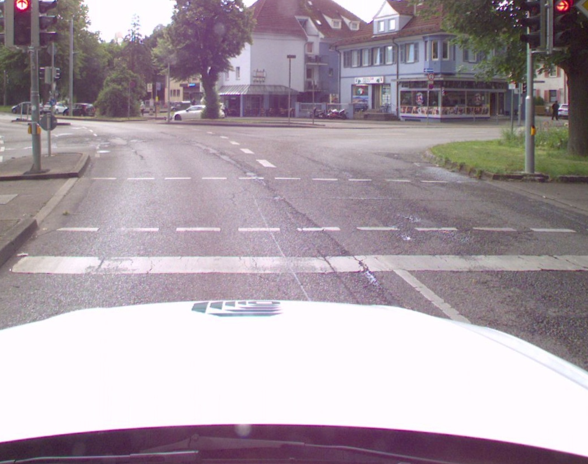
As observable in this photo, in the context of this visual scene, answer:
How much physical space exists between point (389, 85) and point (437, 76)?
5.65 m

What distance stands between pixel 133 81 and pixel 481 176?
3237 cm

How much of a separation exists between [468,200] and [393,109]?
40955 millimetres

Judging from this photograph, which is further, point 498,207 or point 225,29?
point 225,29

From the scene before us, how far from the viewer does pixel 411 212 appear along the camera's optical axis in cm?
763

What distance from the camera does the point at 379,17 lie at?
48.1 m

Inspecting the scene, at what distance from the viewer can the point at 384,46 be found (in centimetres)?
4781

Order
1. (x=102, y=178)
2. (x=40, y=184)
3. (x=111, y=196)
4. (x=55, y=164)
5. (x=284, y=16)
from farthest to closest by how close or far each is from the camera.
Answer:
(x=284, y=16), (x=55, y=164), (x=102, y=178), (x=40, y=184), (x=111, y=196)

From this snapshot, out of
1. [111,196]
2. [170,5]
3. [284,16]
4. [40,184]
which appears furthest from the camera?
[284,16]

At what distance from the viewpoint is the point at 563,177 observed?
1116 cm

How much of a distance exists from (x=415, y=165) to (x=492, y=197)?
13.9 ft

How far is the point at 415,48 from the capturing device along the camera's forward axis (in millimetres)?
44798

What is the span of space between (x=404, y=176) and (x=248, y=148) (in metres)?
6.25

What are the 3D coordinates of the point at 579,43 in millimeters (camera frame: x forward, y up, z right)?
(14623, 4936, 7491)

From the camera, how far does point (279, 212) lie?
739 cm

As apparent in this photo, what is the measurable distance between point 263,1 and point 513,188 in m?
54.0

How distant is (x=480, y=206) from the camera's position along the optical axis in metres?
8.33

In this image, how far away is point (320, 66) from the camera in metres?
58.7

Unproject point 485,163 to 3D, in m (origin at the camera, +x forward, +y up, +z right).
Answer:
(12.72, 1.57, 4.21)

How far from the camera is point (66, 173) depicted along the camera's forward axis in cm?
992

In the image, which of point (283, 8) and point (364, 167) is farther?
point (283, 8)

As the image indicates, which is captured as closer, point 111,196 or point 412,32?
point 111,196

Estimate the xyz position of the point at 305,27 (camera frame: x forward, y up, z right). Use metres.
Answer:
(56.86, 21.82, 1.26)
